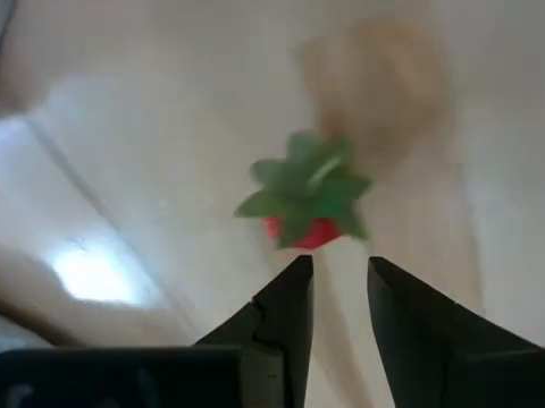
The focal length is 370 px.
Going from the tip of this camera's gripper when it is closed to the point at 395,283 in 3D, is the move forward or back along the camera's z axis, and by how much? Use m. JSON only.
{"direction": "back", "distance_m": 0.025}

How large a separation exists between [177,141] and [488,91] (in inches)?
4.69

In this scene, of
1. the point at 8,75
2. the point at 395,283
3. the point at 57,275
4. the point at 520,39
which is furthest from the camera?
the point at 57,275

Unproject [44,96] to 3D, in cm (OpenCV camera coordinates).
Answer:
(-8.9, -4.2, 15.3)

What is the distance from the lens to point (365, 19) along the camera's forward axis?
0.118m

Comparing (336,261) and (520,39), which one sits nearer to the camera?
(520,39)

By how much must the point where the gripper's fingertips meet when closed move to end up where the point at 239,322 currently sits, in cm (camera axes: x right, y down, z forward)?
(-2.7, 0.1, -4.2)

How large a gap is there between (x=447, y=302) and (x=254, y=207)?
103mm

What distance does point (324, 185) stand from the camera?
5.35 inches

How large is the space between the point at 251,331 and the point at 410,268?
126 mm

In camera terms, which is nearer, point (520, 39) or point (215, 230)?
point (520, 39)

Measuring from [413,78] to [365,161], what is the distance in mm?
36

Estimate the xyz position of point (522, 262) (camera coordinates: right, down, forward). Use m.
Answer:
(0.114, 0.027, 0.156)

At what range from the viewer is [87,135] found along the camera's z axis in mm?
159

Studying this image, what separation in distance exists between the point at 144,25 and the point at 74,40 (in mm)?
28

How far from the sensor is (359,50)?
12.3 cm

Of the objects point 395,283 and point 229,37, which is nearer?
point 395,283

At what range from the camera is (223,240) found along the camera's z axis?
0.178 m

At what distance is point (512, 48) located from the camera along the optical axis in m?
0.114

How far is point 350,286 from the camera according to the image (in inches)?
7.09

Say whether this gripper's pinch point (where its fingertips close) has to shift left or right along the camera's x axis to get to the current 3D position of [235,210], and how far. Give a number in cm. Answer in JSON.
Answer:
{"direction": "left", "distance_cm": 3.7}

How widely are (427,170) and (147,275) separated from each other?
0.486 ft

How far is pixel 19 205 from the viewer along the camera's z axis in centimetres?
18.6

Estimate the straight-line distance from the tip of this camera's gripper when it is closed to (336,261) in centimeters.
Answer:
6.6

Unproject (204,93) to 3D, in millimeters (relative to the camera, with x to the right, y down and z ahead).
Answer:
(-25, -41, 141)

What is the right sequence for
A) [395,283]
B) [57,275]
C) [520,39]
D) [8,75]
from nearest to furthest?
[395,283], [520,39], [8,75], [57,275]

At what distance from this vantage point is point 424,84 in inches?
4.92
